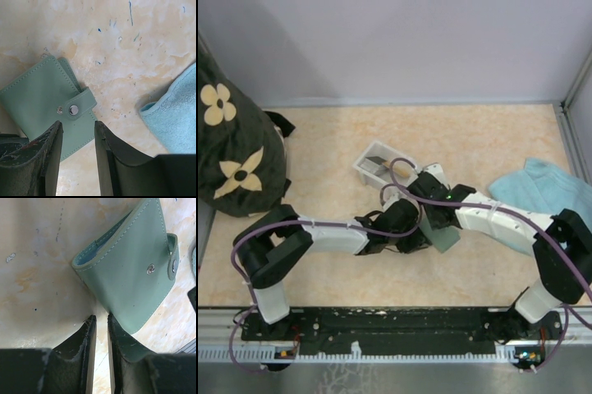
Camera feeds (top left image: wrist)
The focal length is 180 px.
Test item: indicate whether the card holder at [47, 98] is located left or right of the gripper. Left
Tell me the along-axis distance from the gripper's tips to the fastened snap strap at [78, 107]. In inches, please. 1.2 in
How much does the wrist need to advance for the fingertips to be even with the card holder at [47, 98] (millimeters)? 36 mm
